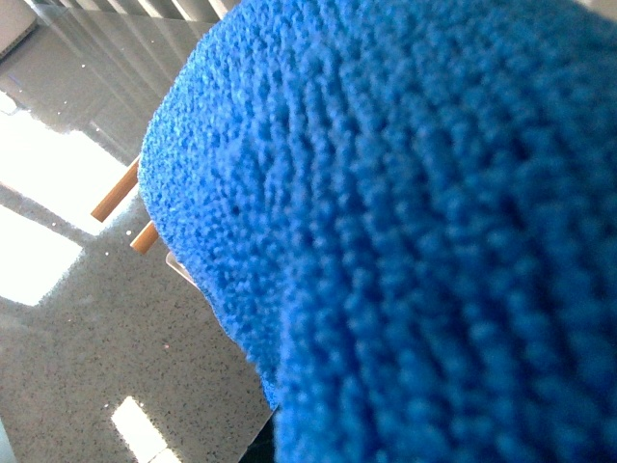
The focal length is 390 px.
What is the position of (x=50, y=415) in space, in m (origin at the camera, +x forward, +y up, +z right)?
(0.422, -0.199, -0.286)

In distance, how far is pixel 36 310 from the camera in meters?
0.528

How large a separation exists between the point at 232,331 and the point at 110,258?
0.515 meters

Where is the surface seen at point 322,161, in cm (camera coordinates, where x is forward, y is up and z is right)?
(6.2, 1.2, 0.2)

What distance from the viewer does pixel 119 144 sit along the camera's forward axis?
68.2 cm

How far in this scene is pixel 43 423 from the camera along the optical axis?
0.419 metres

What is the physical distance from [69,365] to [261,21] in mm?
504

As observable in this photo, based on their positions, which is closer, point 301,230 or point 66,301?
point 301,230

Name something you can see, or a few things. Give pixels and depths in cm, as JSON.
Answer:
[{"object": "towel", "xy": [415, 241], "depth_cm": 5.5}]

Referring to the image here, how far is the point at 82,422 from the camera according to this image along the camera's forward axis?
40.0 cm

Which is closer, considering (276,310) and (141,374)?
(276,310)

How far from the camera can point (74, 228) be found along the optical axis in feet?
1.965

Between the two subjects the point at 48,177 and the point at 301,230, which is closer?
the point at 301,230

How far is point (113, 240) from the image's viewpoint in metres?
0.545

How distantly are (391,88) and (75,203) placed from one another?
70.3 centimetres

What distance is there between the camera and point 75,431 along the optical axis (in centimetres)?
39.7

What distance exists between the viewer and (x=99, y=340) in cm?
45.3
